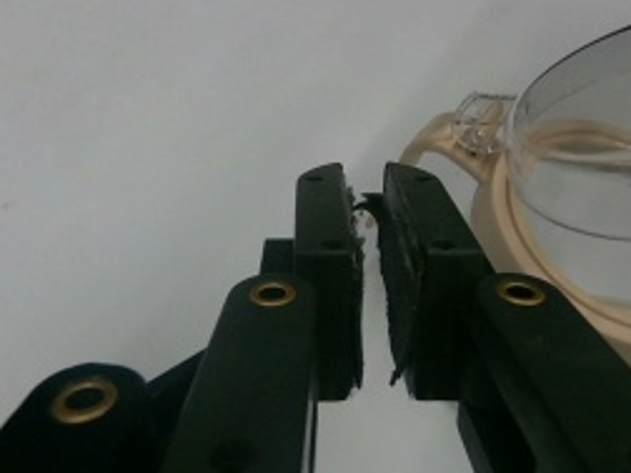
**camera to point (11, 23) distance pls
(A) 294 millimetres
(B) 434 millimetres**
A

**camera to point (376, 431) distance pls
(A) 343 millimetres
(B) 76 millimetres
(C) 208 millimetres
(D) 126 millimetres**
C

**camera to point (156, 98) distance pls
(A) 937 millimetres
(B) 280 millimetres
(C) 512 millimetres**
B

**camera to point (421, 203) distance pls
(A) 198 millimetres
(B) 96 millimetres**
B

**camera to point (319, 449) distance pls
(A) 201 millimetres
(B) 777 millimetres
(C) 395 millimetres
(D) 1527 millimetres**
A

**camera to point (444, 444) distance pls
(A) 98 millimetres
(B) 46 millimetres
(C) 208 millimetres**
C

